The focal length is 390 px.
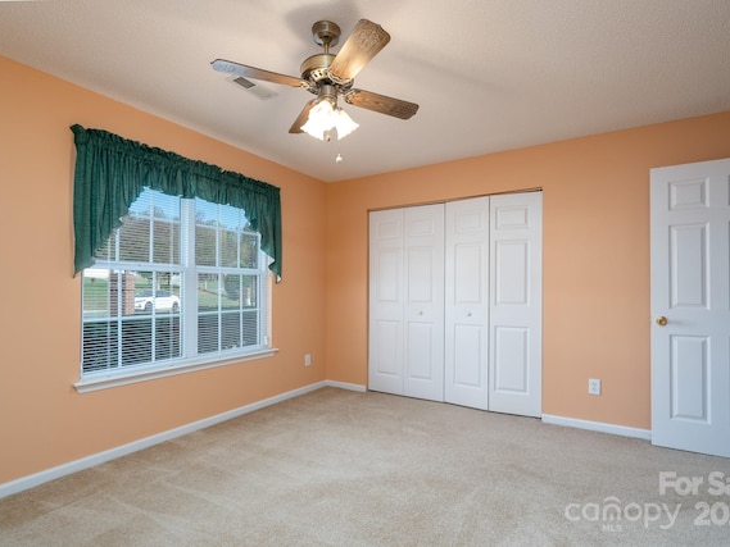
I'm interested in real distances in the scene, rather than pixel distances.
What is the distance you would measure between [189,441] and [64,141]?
7.34 feet

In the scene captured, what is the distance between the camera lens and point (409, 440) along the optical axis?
120 inches

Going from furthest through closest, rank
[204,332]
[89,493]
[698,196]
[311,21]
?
[204,332] → [698,196] → [89,493] → [311,21]

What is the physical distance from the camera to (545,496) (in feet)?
7.18

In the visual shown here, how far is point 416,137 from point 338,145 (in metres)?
0.71

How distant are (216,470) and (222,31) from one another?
2552 mm

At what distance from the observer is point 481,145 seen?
3525 millimetres

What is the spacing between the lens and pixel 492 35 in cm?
199

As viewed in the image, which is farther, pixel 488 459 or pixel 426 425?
pixel 426 425

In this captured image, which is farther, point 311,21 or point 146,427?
point 146,427

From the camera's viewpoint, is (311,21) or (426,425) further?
(426,425)

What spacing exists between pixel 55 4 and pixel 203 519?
2562 millimetres

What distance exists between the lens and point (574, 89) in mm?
2498

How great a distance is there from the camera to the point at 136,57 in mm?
2266

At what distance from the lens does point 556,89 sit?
250 cm

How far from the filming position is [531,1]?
175 centimetres

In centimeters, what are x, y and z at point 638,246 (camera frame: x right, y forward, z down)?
(218, 304, -21)

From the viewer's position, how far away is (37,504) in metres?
2.20

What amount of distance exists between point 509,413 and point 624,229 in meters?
1.89

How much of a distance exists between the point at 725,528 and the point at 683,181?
7.23ft

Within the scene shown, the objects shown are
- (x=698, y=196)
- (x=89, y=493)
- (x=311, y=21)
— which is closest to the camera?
(x=311, y=21)

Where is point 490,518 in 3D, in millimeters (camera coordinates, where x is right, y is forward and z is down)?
(646, 1992, 1256)

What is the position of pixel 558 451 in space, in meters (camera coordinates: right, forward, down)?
(1.40, 2.78, 1.29)
